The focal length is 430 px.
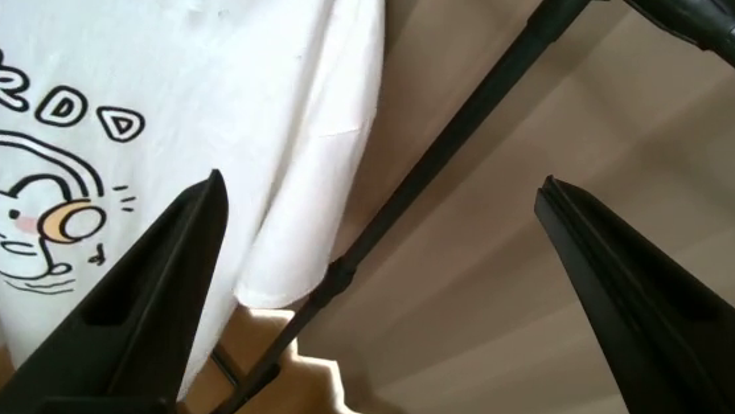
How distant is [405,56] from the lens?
2.082ft

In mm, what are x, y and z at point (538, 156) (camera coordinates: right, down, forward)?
(224, -66, 568)

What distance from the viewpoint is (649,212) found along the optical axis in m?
0.530

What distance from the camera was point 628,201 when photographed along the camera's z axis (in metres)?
0.539

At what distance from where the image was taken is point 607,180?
0.539 meters

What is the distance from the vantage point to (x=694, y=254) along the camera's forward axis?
521 mm

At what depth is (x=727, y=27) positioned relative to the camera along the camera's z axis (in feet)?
0.708

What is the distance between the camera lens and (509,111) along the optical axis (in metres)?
0.554

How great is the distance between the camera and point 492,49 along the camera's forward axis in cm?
55.2

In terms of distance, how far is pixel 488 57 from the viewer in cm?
56.2
